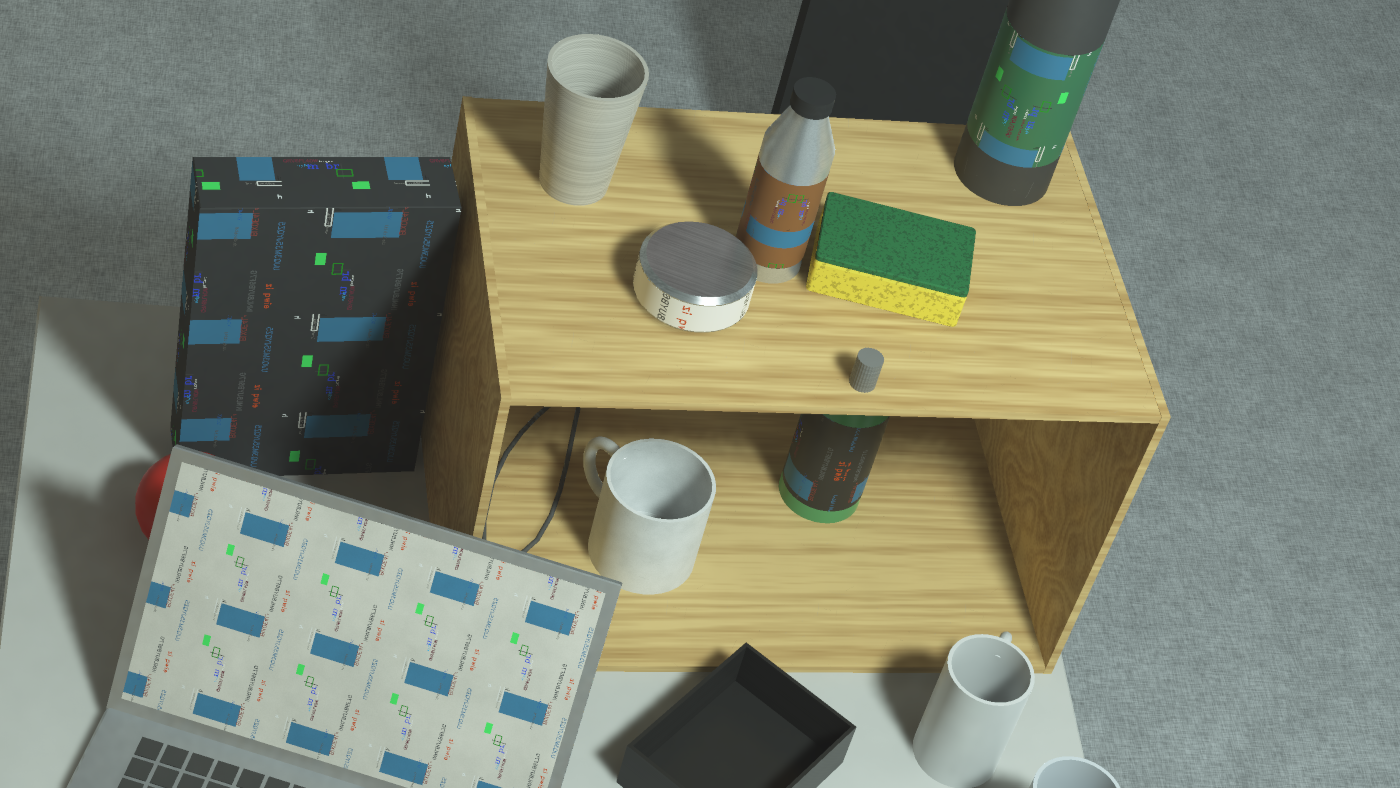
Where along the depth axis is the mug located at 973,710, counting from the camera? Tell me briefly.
Roughly 200 cm.
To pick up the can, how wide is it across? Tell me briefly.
Best guess: 8 cm.
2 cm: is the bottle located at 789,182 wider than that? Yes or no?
yes
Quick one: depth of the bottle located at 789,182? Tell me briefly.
190 cm or so.
